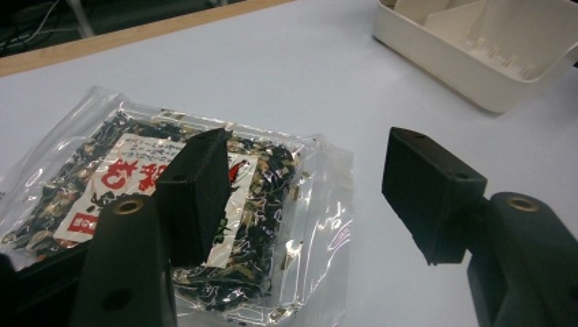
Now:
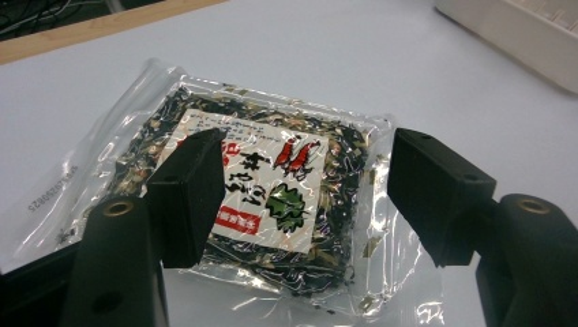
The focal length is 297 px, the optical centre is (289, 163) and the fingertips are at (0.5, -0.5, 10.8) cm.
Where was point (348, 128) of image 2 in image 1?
[278, 148]
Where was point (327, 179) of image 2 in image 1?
[252, 196]
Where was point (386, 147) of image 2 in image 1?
[312, 165]
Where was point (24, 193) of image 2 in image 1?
out of view
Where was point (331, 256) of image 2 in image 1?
[249, 270]
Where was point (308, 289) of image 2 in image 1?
[221, 302]
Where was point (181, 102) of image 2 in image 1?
[119, 127]
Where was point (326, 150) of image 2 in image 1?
[254, 169]
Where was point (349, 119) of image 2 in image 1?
[280, 139]
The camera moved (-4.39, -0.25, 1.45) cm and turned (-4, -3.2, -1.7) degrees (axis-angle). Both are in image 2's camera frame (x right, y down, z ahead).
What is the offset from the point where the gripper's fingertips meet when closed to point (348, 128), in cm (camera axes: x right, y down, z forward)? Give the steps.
In image 1: (278, 148)
Lens distortion: small
Corrected for the turn = (278, 148) rotated by (4, 3.2, 1.7) degrees = (295, 127)
Parallax in x = 295 - 348 = -53 px
Pixels from centre = 295 - 289 = 6 px
Depth = (focal length * move right - pixels from centre * move ahead) / parallax = (297 * (-4.39) - 6 * 1.45) / (-53) = (-1303.83 - 8.7) / (-53) = -1312.53 / (-53) = 24.8 cm
Right of the camera = (x - centre x) * depth / focal length = (348 - 289) * 24.8 / 297 = 4.9 cm
Down from the camera = (y - centre y) * depth / focal length = (128 - 163) * 24.8 / 297 = -2.9 cm
Offset = (right, down, depth) - fingertips = (4.9, -2.9, 24.8) - (0.5, -0.5, 10.8) = (4.4, -2.4, 14.0) cm
Between the fingers? no
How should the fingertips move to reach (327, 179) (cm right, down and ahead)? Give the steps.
In image 1: (252, 196)
Lens distortion: small
Corrected for the turn = (252, 196) rotated by (4, 3.2, 1.7) degrees = (268, 174)
Parallax in x = 268 - 327 = -59 px
Pixels from centre = 268 - 289 = -21 px
Depth = (focal length * move right - pixels from centre * move ahead) / parallax = (297 * (-4.39) - (-21) * 1.45) / (-59) = (-1303.83 - (-30.45)) / (-59) = -1273.38 / (-59) = 21.6 cm
Right of the camera = (x - centre x) * depth / focal length = (327 - 289) * 21.6 / 297 = 2.8 cm
Down from the camera = (y - centre y) * depth / focal length = (179 - 163) * 21.6 / 297 = 1.2 cm
Offset = (right, down, depth) - fingertips = (2.8, 1.2, 21.6) - (0.5, -0.5, 10.8) = (2.3, 1.7, 10.8) cm
Between the fingers? no
